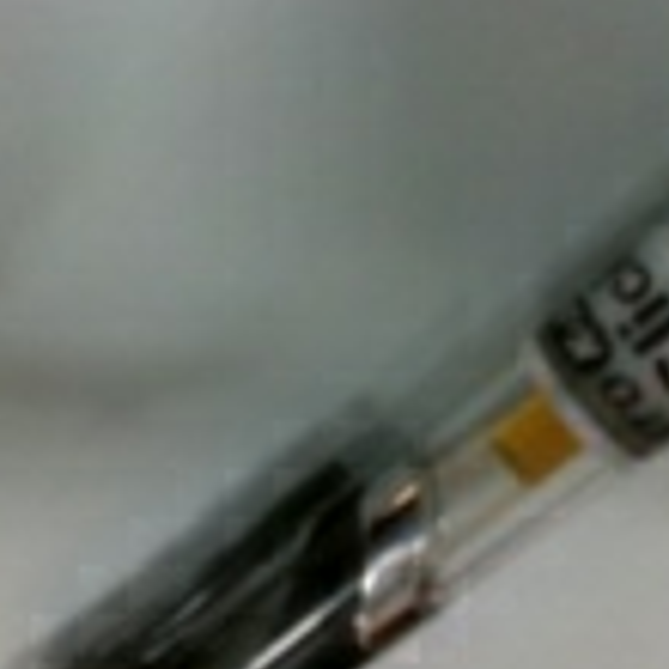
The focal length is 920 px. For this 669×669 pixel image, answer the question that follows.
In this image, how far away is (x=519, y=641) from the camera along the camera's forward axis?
0.267 feet

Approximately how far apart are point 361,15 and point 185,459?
0.038 m

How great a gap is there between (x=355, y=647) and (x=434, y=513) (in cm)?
1.3

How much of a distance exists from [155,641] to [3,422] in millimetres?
23

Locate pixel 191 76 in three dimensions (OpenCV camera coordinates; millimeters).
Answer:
(-10, -17, 64)

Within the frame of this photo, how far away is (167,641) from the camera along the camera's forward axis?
79mm

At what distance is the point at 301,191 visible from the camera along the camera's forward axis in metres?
0.066

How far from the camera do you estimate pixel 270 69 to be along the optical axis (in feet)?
0.207

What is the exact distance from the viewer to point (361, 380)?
0.072m

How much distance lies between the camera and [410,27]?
0.061 metres

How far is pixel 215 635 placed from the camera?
7.7 centimetres

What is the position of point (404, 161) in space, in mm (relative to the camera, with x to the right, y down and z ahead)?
(5, -12, 65)

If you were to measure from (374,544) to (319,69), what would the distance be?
3.4 centimetres

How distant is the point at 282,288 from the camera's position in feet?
0.228

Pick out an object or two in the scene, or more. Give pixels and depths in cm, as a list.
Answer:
- pen [288,592]: 7.3 cm
